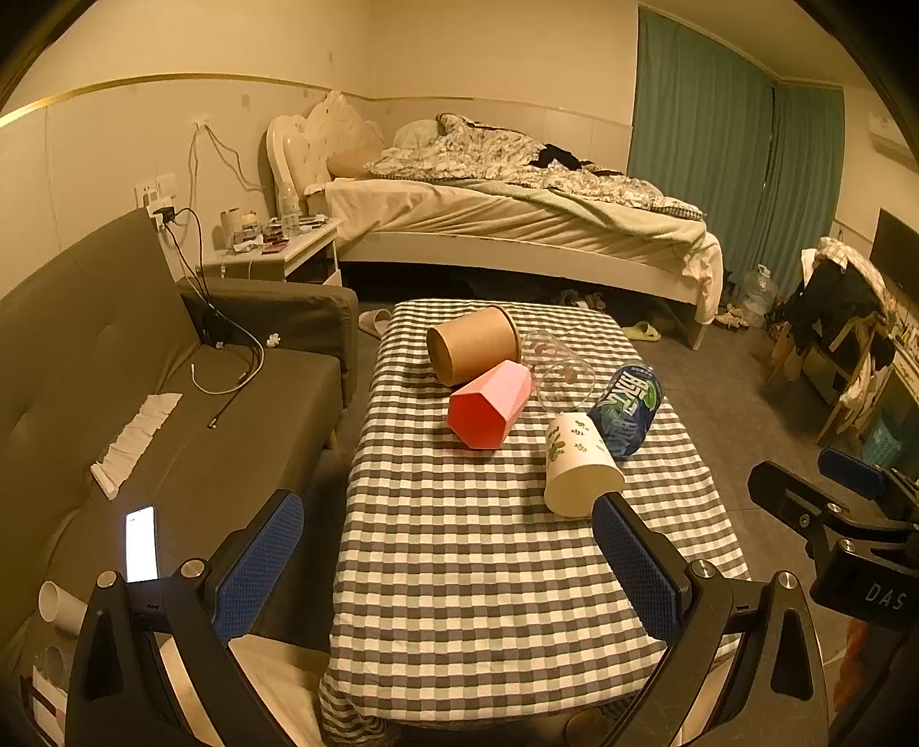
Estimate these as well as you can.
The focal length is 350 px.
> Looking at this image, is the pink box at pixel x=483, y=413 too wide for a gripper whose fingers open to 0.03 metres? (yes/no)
Yes.
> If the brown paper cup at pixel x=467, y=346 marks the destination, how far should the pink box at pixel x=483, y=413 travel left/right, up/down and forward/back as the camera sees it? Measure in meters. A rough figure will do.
0.01 metres left / 0.07 metres up / 0.06 metres forward.
